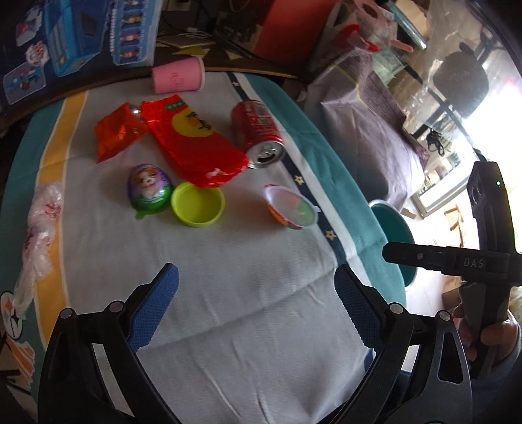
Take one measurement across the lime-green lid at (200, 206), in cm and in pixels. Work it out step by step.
Actual size ≈ 5.8 cm
Endpoints: (170, 200), (223, 211)
Size in the image = √((223 - 170)² + (211 - 200)²) = 54 px
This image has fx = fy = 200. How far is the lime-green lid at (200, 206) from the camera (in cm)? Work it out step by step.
Distance = focal length × actual size / size in the image = 200 × 5.8 / 54 = 21.5 cm
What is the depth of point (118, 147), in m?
0.188
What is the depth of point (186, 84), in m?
0.285
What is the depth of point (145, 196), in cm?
18.0
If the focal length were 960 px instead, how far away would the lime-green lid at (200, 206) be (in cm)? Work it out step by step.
Distance = focal length × actual size / size in the image = 960 × 5.8 / 54 = 103.1 cm
